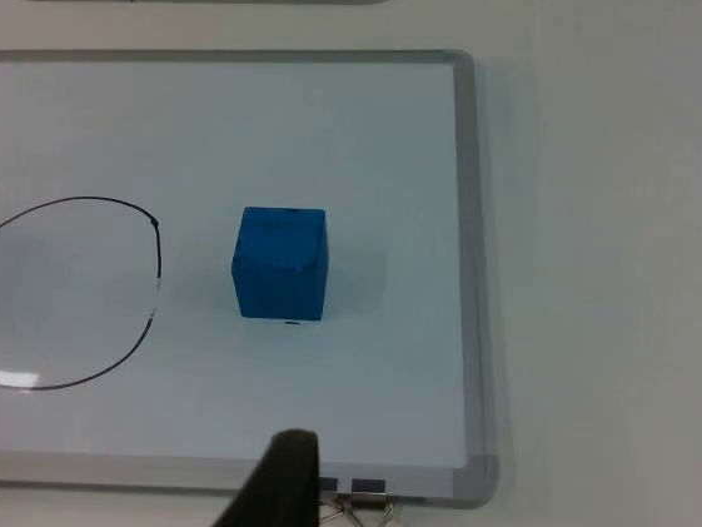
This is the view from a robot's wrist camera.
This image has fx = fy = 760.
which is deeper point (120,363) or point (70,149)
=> point (70,149)
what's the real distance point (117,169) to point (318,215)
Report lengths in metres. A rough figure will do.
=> approx. 0.20 m
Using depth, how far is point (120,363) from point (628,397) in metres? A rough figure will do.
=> approx. 0.30 m
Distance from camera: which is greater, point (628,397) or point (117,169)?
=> point (117,169)
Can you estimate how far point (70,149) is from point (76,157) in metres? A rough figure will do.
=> approx. 0.01 m
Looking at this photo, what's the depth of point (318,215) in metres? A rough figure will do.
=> approx. 0.46 m
